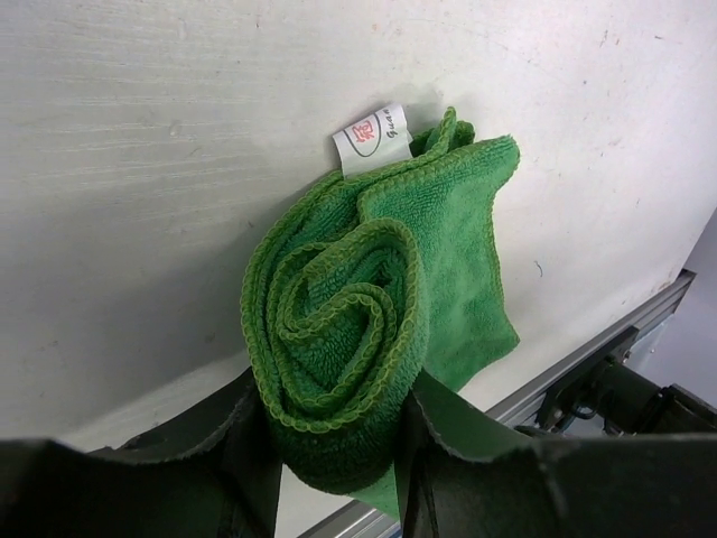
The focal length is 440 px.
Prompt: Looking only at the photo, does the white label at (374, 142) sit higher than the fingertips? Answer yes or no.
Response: Yes.

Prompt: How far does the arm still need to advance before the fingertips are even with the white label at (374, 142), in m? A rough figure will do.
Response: About 0.04 m along the axis.

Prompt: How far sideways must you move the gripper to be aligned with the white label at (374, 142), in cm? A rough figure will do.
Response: Roughly 1 cm right for the white label at (374, 142).

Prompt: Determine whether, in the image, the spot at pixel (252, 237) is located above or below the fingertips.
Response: In the image, the spot at pixel (252, 237) is above the fingertips.

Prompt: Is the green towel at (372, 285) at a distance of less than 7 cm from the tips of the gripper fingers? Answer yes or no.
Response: yes

